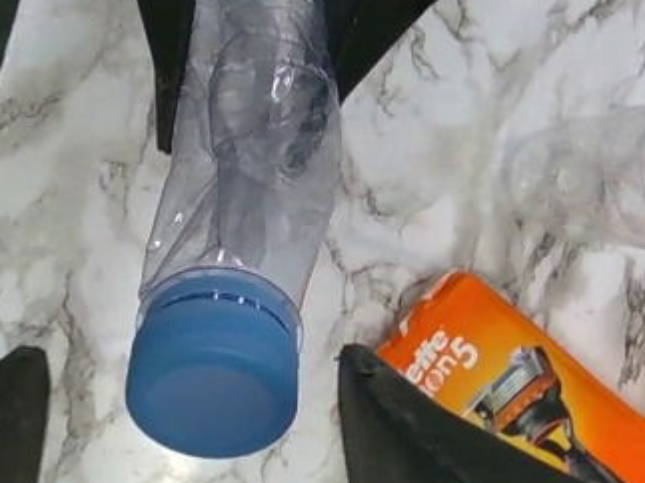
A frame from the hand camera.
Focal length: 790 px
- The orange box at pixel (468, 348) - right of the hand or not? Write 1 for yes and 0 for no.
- 1
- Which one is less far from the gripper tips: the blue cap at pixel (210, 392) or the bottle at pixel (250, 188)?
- the blue cap
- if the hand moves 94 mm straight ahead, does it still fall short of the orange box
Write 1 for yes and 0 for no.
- 1
